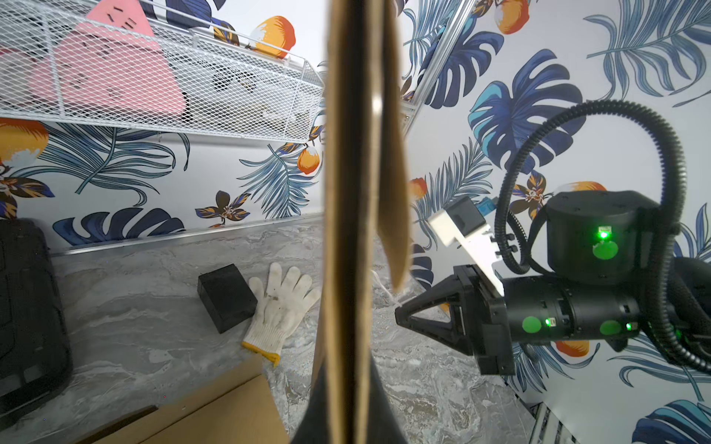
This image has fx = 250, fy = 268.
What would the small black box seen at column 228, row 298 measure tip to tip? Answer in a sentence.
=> It's about 10.9 cm long.
